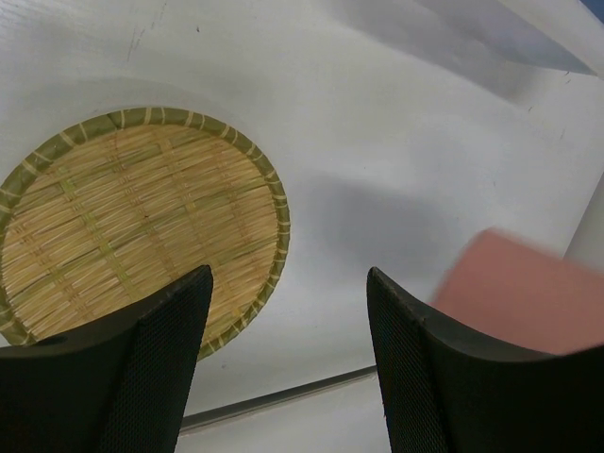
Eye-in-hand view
point <45, 281> or point <509, 81> nearer to camera
Answer in a sentence.
Answer: Weighing point <45, 281> against point <509, 81> for camera distance, the nearer is point <45, 281>.
Depth reading at point <588, 107>? Answer in a sentence.
Answer: The camera depth at point <588, 107> is 53.4 cm.
Taking 80 cm as the threshold, is point <261, 433> beyond it from the camera? Write 1 for yes and 0 for no.
Answer: 0
Seen from the camera, which is farther off, point <447, 359> or point <545, 202>? Answer in a sentence.
Answer: Of point <447, 359> and point <545, 202>, the one sitting further away is point <545, 202>.
